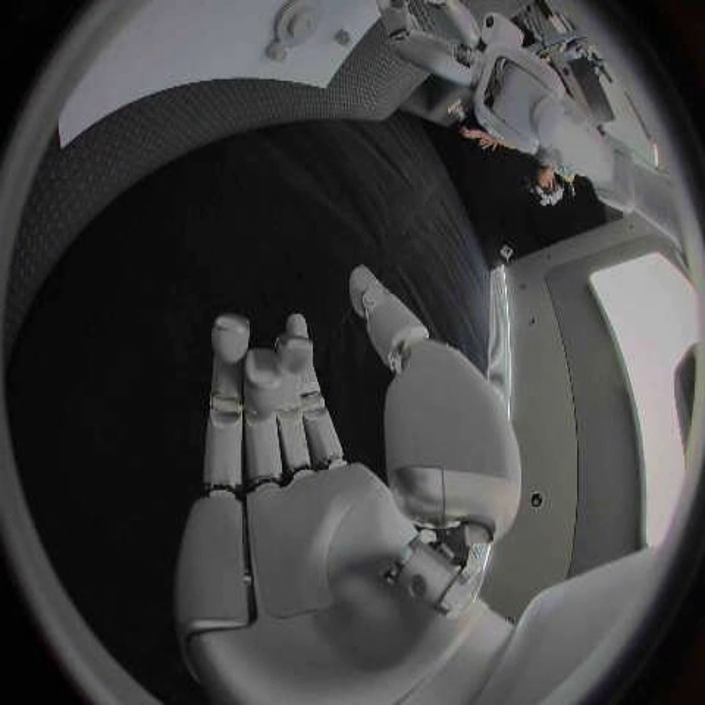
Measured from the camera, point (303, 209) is 0.58 m away.
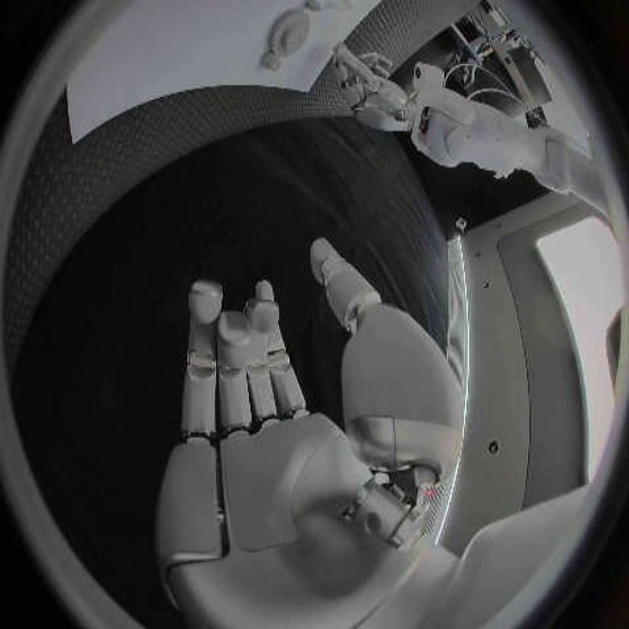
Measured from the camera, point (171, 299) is 0.35 m away.
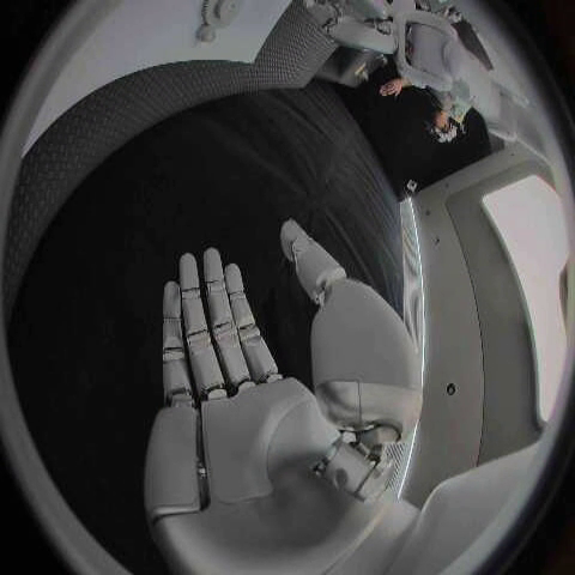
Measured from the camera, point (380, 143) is 2.12 m away.
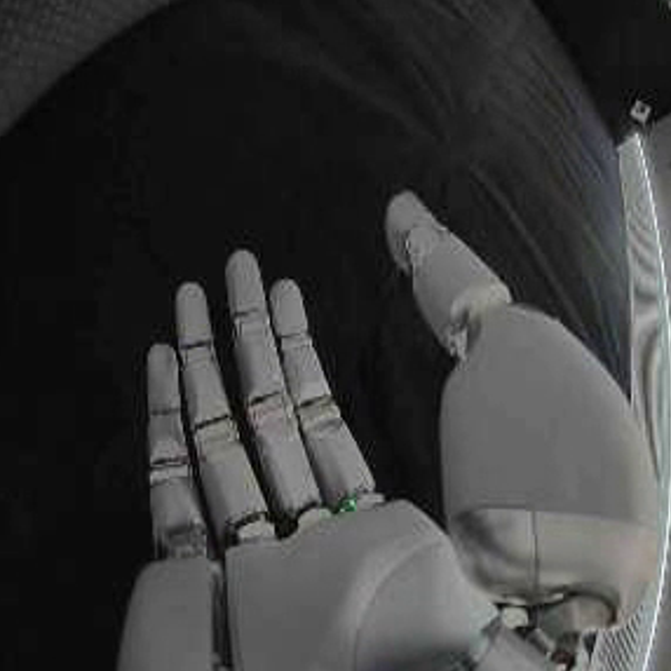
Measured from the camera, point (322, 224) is 0.53 m away.
